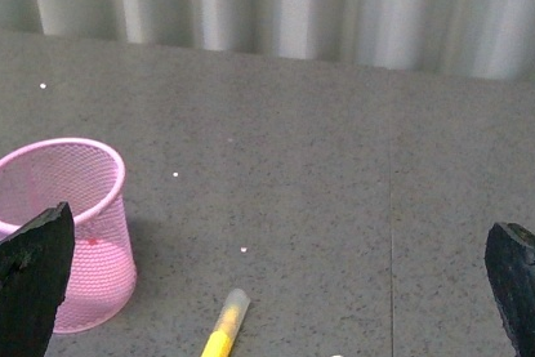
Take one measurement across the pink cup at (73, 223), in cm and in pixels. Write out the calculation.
Physical size ≈ 12.5 cm
Edge pixels: (23, 147), (125, 302)
Size in pixels = √((125 - 23)² + (302 - 147)²) = 186 px
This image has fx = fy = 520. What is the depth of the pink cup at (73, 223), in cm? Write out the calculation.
Depth = focal length × physical size / size in pixels = 520 × 12.5 / 186 = 34.9 cm
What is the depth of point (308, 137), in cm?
52.4
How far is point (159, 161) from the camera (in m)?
0.488
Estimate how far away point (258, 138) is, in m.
0.521
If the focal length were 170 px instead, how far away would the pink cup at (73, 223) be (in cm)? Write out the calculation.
Depth = focal length × physical size / size in pixels = 170 × 12.5 / 186 = 11.4 cm
